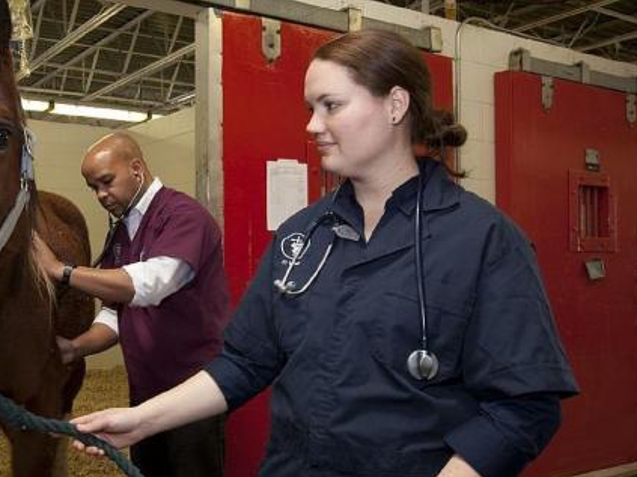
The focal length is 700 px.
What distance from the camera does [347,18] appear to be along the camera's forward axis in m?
2.77

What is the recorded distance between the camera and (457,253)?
3.36ft

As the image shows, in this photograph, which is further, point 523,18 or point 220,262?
point 523,18

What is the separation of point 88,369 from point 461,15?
4467 millimetres

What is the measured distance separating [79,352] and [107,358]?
3.84m

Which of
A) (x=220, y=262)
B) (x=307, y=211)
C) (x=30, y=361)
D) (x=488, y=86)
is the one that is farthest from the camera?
(x=488, y=86)

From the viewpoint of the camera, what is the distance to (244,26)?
2.45 metres

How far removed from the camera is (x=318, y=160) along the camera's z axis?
269 centimetres

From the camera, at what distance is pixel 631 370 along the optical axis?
12.2 feet

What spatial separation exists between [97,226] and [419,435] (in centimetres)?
490

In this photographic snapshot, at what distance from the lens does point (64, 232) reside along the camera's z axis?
9.35 ft

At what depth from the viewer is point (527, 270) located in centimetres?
102

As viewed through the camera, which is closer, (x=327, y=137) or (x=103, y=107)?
(x=327, y=137)

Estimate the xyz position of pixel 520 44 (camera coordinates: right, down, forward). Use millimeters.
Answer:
(948, -918, 3403)

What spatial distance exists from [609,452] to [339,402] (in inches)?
119

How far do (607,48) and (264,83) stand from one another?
6.34 m

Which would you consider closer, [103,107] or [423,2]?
[423,2]

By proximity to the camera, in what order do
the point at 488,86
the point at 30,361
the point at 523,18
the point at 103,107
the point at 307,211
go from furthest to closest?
the point at 103,107 → the point at 523,18 → the point at 488,86 → the point at 30,361 → the point at 307,211

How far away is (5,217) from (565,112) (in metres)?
2.83

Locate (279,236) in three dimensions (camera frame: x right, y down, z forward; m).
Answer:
(-0.07, 0.00, 1.26)

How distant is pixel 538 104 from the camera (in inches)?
131

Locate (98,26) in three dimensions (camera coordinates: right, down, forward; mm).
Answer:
(-1891, -1830, 5882)

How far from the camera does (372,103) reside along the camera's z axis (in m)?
1.10
